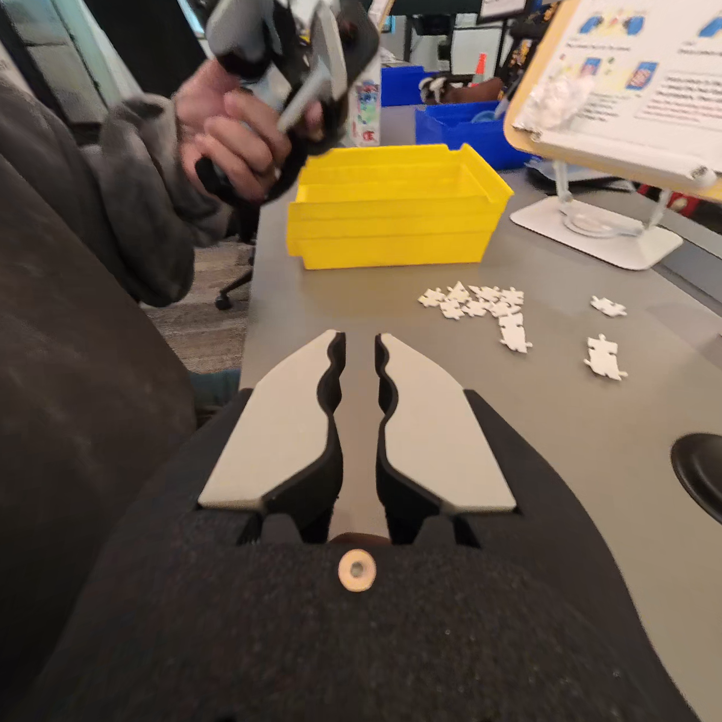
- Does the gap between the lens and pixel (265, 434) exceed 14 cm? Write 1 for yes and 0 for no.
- 0
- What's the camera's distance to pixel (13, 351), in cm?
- 17.3 cm
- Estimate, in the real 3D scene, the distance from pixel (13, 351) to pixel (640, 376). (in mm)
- 509 mm
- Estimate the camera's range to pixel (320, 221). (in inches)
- 15.4 in
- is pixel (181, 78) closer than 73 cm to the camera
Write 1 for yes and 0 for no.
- 0
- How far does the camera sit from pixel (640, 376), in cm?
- 31.4 cm
